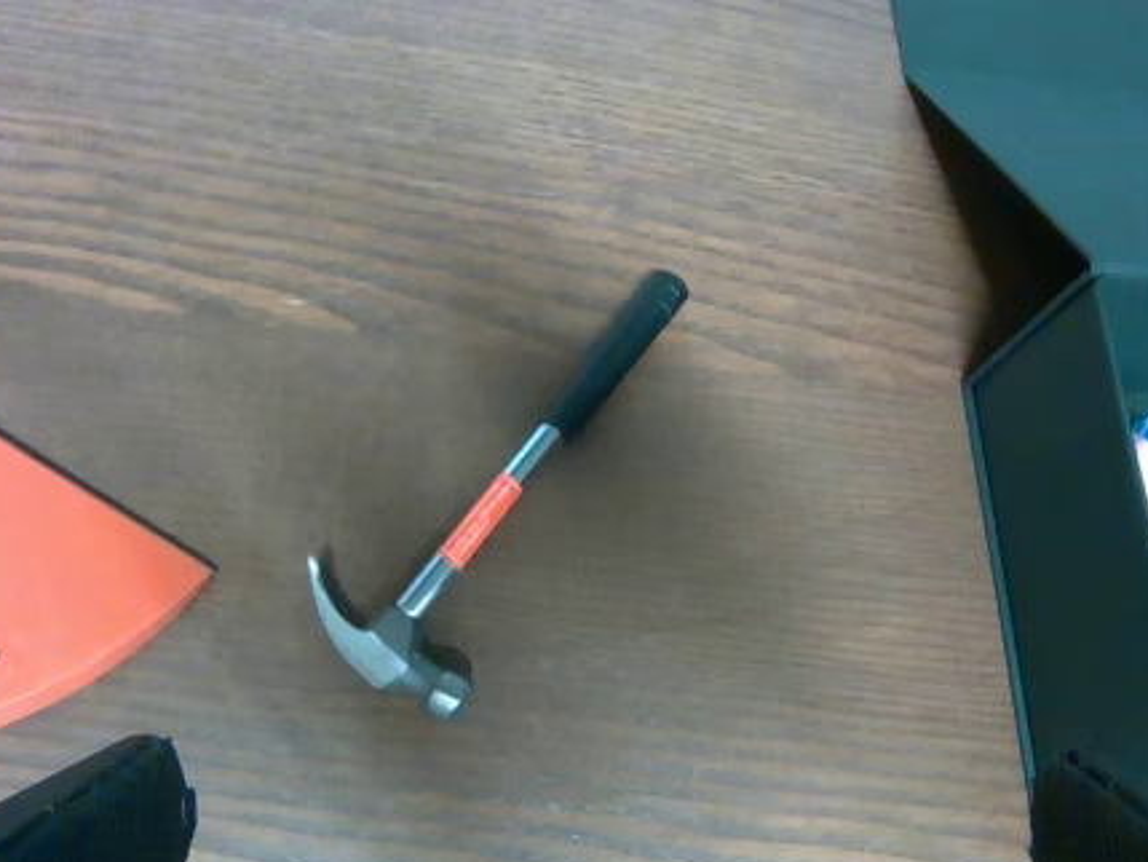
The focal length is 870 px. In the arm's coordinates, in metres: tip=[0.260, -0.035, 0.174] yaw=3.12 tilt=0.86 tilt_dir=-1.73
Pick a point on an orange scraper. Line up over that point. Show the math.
Orange scraper: at (14, 584)
Where the gripper would land: (509, 821)
Gap right in the picture ≈ -0.151 m
Gap up in the picture ≈ 0.063 m
Picture right, in the arm's axes = (cos(yaw), sin(yaw)) = (cos(3.12), sin(3.12)) = (-1.000, 0.022)
Picture up, in the arm's axes = (-sin(yaw), cos(yaw)) = (-0.022, -1.000)
Move = gap right × picture right + gap up × picture up = -0.151 × (-1.000, 0.022) + 0.063 × (-0.022, -1.000) = (0.150, -0.066) m
Goal = tip + move = (0.260, -0.035) + (0.150, -0.066) = (0.410, -0.101) m
Distance to move = √(0.150² + (-0.066)²) = 0.164 m
Lined up before moving (within 0.02 m)? 0.164 ≥ 0.02, so no
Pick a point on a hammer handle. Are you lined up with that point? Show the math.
Hammer handle: at (656, 298)
Where the gripper would land: (509, 821)
Gap right in the picture ≈ 0.045 m
Gap up in the picture ≈ 0.186 m
Picture right, in the arm's axes = (cos(yaw), sin(yaw)) = (cos(3.12), sin(3.12)) = (-1.000, 0.022)
Picture up, in the arm's axes = (-sin(yaw), cos(yaw)) = (-0.022, -1.000)
Move = gap right × picture right + gap up × picture up = 0.045 × (-1.000, 0.022) + 0.186 × (-0.022, -1.000) = (-0.049, -0.185) m
Goal = tip + move = (0.260, -0.035) + (-0.049, -0.185) = (0.211, -0.220) m
Distance to move = √((-0.049)² + (-0.185)²) = 0.191 m
Lined up (within 0.02 m)? 0.191 ≥ 0.02, so no
